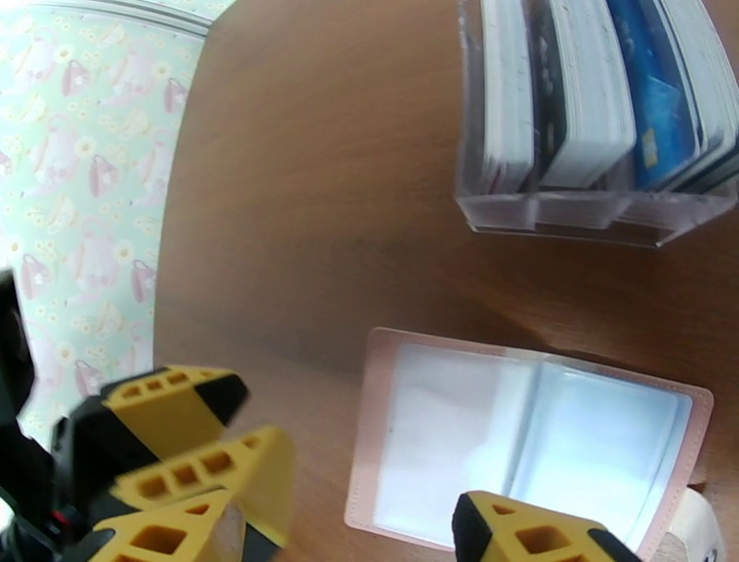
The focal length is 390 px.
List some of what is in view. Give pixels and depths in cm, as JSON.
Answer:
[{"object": "rack", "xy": [553, 216], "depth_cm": 13.7}]

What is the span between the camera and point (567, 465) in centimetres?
14.4

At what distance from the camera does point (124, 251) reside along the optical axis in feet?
1.655

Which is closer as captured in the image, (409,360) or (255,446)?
(255,446)

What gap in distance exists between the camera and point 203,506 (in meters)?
0.075

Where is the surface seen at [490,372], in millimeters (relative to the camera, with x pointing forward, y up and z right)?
(174, -31, 60)

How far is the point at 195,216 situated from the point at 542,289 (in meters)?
0.374

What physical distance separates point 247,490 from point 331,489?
0.167 m

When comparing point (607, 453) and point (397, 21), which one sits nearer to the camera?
point (607, 453)

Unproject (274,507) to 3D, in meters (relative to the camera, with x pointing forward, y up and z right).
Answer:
(0.113, -0.066, -0.029)

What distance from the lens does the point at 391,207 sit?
0.216 m

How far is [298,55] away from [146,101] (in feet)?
1.171

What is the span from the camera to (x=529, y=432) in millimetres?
158

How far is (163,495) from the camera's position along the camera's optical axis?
91 mm

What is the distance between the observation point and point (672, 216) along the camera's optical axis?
0.096m

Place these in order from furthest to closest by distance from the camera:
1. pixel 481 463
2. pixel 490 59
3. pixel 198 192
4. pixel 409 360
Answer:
pixel 198 192 → pixel 409 360 → pixel 481 463 → pixel 490 59

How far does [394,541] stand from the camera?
210mm

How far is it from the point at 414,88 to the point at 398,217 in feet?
0.268
